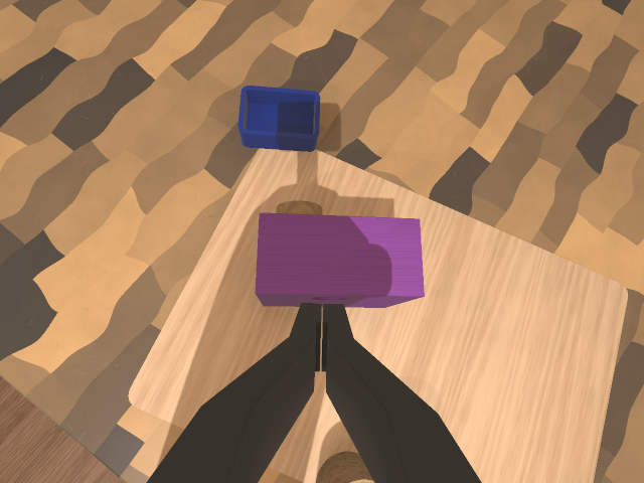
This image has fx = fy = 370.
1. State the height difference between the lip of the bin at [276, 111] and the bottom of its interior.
about 2.0 cm
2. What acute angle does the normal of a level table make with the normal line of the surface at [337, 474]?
about 89°
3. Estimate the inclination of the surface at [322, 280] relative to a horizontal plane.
about 0°
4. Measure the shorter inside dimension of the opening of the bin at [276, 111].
about 4.1 cm
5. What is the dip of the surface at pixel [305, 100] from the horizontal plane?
about 90°
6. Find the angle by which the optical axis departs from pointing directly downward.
about 15°
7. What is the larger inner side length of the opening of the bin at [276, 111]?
about 6.3 cm
